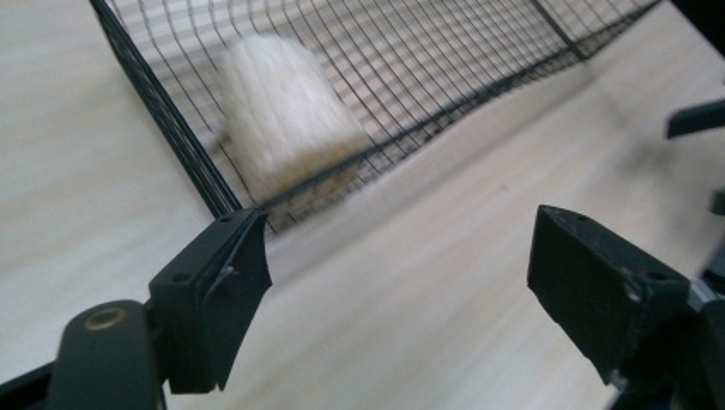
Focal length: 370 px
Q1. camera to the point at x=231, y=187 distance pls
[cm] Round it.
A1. 22 cm

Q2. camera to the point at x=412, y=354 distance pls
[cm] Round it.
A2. 21 cm

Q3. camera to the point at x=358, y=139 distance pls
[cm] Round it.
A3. 19 cm

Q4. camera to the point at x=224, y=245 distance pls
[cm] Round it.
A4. 8 cm

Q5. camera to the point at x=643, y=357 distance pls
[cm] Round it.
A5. 7 cm

